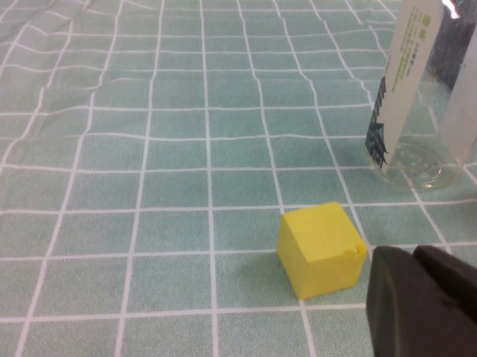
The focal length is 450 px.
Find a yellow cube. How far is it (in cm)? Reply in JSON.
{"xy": [320, 249], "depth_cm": 22.7}
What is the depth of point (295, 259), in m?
0.237
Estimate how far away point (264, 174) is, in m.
0.326
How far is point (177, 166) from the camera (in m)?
0.329
